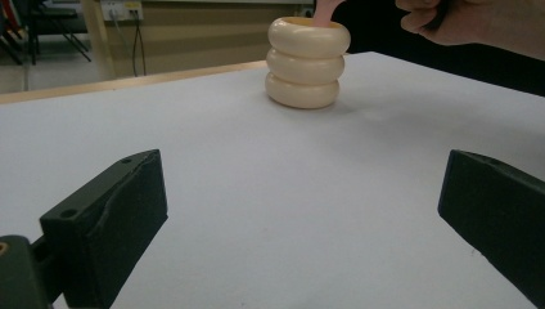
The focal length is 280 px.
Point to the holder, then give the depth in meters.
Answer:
(309,62), 0.332 meters

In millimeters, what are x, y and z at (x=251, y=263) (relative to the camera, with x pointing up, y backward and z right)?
(-66, -169, -13)

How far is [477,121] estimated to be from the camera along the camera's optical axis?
1.244 feet

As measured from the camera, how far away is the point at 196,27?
4.935ft

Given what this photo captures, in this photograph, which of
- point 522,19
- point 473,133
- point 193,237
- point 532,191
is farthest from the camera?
point 473,133

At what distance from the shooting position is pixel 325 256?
0.580 ft

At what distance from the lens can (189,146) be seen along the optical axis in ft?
0.893

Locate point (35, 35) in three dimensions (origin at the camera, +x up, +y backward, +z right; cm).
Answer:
(115.3, -268.2, -229.6)

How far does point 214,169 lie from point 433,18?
0.279m

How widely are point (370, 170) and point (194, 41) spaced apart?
1.518 meters

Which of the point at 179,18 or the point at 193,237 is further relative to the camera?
the point at 179,18

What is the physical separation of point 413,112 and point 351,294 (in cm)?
31.0

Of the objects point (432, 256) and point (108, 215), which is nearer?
point (108, 215)

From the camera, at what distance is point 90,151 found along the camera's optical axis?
251 millimetres

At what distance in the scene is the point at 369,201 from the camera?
8.84 inches

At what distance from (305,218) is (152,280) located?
0.348ft

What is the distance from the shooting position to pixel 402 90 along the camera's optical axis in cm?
46.2

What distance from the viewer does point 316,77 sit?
340 millimetres
